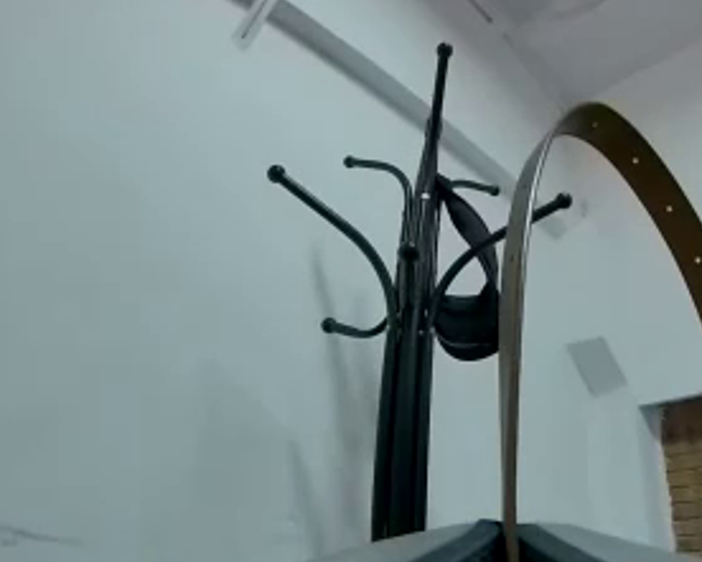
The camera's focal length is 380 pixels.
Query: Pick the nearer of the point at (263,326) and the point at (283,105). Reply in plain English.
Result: The point at (263,326) is closer to the camera.
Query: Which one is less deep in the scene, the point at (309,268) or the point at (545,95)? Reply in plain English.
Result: That would be the point at (309,268).
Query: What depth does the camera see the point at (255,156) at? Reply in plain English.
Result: It's 77.8 cm away.
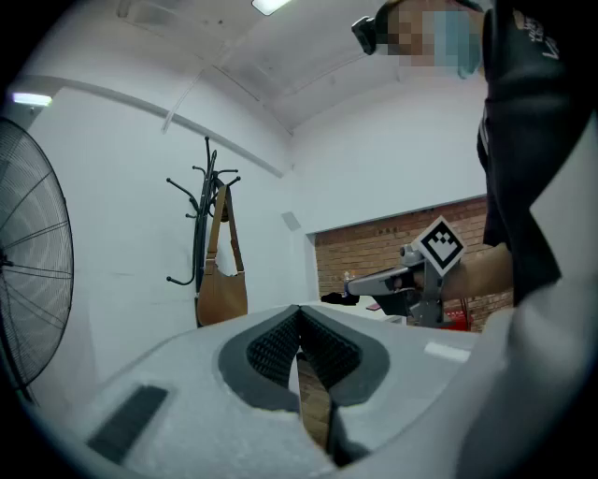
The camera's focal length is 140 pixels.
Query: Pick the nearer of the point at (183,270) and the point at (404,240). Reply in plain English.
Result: The point at (183,270) is closer to the camera.
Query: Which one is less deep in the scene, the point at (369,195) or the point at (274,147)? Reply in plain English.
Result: That would be the point at (369,195).
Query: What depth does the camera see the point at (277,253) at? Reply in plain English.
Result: It's 139.9 cm away.
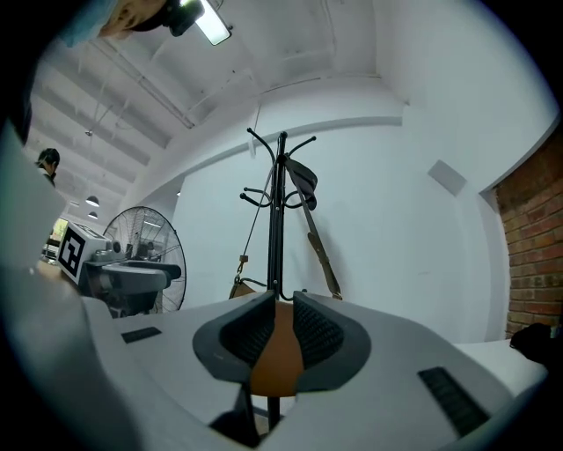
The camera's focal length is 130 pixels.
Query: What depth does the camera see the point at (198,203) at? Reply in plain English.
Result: It's 110.1 cm away.
